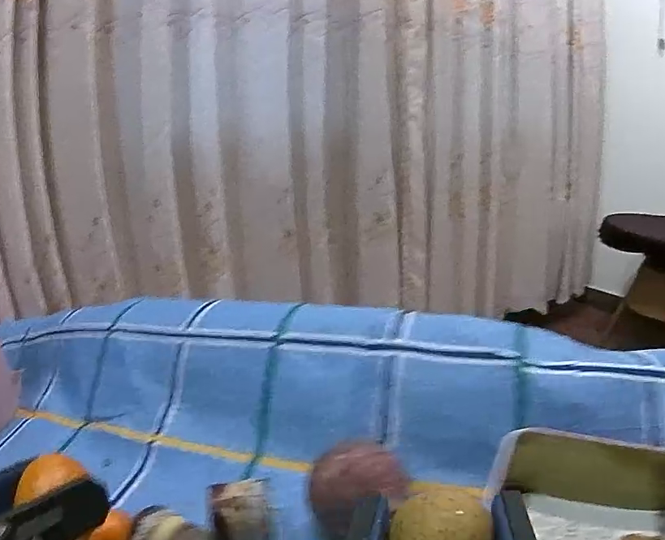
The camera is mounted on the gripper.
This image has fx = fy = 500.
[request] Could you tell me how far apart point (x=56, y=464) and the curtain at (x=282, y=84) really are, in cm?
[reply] About 112.6 centimetres, straight-line.
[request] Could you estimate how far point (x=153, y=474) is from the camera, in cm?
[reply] Point (x=153, y=474) sits about 27.9 centimetres away.
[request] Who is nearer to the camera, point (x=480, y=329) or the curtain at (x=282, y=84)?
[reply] Point (x=480, y=329) sits closer.
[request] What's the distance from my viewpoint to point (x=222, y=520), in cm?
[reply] I'd estimate 20.9 centimetres.
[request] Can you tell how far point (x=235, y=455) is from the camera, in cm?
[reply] It's 28.7 centimetres away.
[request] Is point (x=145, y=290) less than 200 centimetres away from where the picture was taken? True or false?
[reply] True
